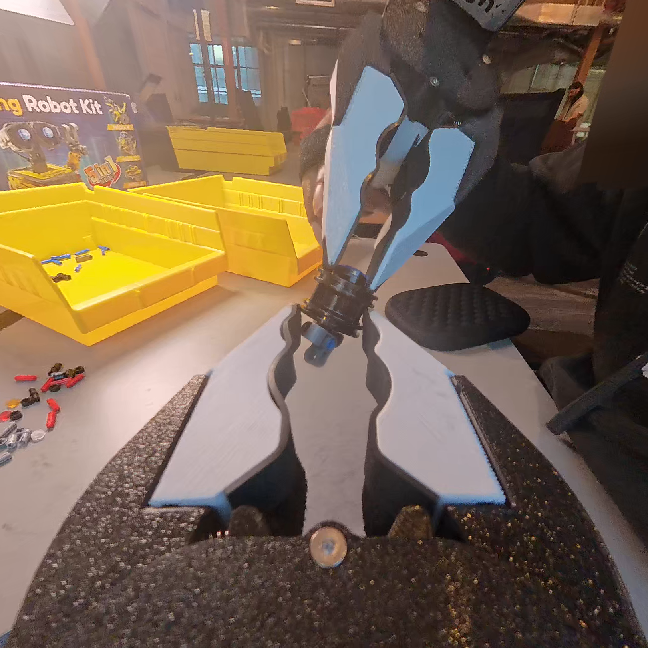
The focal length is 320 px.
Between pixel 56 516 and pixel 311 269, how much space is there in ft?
1.385

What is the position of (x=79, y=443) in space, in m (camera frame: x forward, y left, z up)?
(0.246, 0.184, -0.091)

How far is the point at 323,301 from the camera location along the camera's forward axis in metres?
0.133

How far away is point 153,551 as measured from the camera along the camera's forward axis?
0.054 meters

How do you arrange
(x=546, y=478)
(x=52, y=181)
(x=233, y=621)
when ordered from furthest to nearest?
(x=52, y=181) → (x=546, y=478) → (x=233, y=621)

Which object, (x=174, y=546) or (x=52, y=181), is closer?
(x=174, y=546)

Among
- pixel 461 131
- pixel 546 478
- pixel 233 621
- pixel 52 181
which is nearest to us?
pixel 233 621

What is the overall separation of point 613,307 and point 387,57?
25.5 cm

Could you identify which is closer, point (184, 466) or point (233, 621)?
point (233, 621)

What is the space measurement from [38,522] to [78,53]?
2.261 ft

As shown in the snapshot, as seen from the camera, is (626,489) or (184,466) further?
(626,489)

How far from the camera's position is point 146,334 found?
14.68 inches

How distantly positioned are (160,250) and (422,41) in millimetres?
460

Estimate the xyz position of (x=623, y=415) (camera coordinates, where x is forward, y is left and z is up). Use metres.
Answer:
(0.198, -0.197, -0.061)

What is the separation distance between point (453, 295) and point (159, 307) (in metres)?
0.385

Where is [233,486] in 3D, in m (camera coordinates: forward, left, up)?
(0.064, 0.018, -0.033)

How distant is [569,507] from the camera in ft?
0.190

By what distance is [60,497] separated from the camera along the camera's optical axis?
0.691 ft

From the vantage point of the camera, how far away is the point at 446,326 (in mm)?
372

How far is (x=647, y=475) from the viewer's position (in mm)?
177

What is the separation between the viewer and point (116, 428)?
260 millimetres

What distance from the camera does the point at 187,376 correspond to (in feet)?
1.031
